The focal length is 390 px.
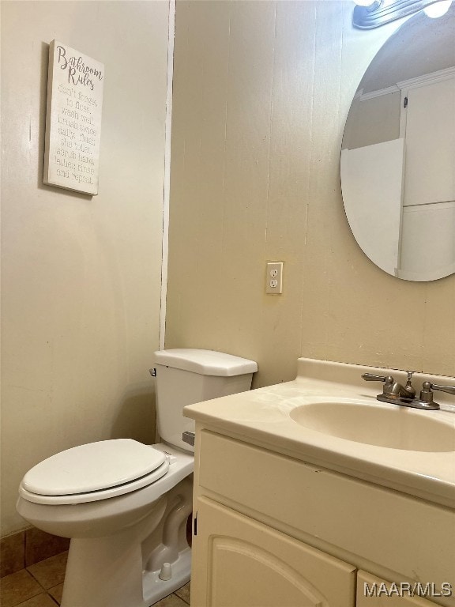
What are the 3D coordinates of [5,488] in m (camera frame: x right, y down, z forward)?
(-0.74, 0.62, 1.30)

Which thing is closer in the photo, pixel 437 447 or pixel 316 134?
pixel 437 447

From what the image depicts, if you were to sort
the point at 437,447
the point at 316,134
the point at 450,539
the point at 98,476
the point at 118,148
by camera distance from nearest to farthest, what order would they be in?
the point at 450,539 < the point at 437,447 < the point at 98,476 < the point at 316,134 < the point at 118,148

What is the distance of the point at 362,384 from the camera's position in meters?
1.10

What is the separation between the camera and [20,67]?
1271 millimetres

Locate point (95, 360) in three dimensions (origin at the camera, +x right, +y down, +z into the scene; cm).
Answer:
(-52, 22, 153)

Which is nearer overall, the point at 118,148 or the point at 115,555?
the point at 115,555

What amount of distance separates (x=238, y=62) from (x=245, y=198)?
1.72ft

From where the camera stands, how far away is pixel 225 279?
4.88 feet

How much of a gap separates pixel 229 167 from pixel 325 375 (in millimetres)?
858

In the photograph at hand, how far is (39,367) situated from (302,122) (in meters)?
1.22

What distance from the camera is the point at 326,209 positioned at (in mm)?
1210

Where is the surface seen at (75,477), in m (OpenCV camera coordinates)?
(-0.40, 0.46, 1.03)

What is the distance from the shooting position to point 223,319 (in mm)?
1486

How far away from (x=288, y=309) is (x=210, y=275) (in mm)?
391

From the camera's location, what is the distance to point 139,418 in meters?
1.69

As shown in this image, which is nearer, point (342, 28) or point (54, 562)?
point (342, 28)

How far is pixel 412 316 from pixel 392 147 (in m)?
0.47

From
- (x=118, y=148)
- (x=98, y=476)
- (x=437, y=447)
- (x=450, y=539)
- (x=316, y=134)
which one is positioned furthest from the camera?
(x=118, y=148)

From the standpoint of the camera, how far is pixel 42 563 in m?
1.38

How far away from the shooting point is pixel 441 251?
3.25 ft

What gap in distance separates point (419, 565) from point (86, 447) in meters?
1.00

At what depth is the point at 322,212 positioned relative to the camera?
1219mm
